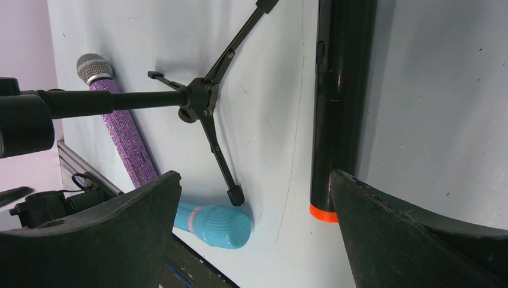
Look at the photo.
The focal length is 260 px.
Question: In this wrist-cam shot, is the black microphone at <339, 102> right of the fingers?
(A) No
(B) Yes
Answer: (B)

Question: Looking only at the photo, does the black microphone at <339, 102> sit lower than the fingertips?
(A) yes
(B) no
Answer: (B)

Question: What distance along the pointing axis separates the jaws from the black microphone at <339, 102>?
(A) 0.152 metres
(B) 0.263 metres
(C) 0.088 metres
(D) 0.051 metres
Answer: (D)

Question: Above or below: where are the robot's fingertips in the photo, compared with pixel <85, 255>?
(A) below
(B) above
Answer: (B)

